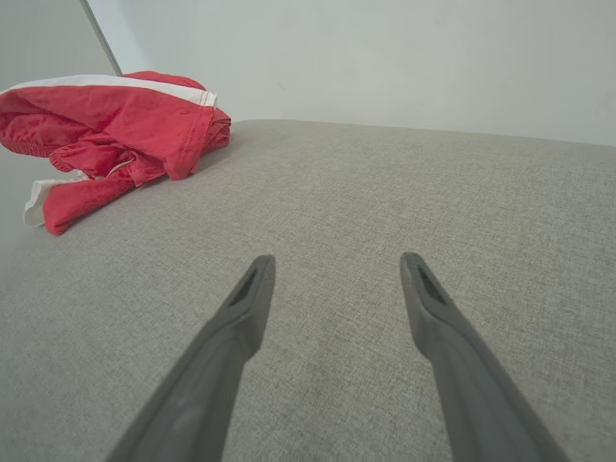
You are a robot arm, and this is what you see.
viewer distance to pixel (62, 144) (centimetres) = 41.5
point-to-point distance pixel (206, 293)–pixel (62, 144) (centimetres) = 33.7
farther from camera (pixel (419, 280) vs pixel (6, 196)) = pixel (6, 196)
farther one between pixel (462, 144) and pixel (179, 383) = pixel (462, 144)
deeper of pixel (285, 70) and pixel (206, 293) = pixel (285, 70)
